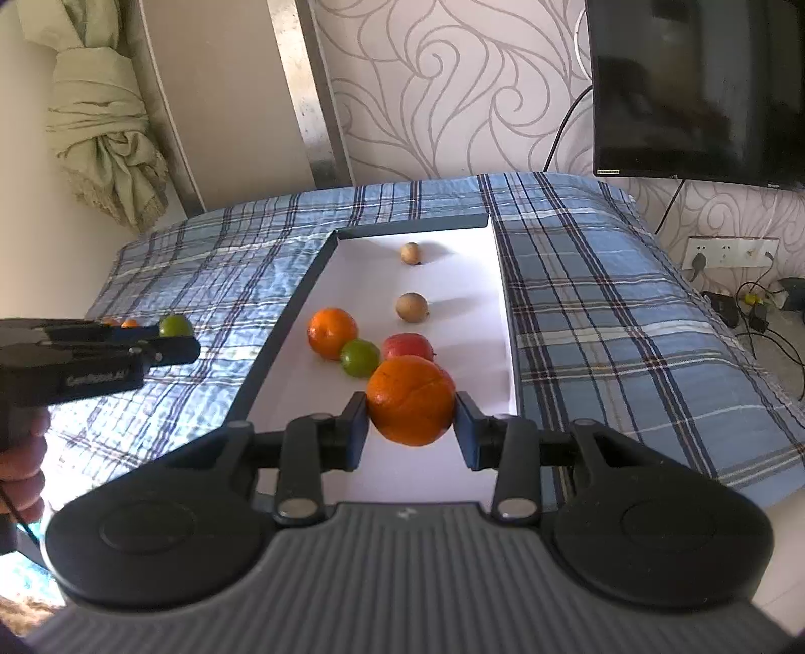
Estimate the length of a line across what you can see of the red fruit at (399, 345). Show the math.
Actual size ≈ 3.4 cm
Edge pixels: (382, 345), (431, 347)
Size in pixels = √((431 - 382)² + (347 - 345)²) = 49 px
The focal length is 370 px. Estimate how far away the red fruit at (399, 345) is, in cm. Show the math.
Depth = focal length · actual size / size in pixels = 370 · 3.4 / 49 = 25.7 cm
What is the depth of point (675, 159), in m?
0.504
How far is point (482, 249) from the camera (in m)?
0.374
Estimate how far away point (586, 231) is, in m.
0.386
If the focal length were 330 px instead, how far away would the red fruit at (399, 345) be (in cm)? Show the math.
Depth = focal length · actual size / size in pixels = 330 · 3.4 / 49 = 22.9 cm
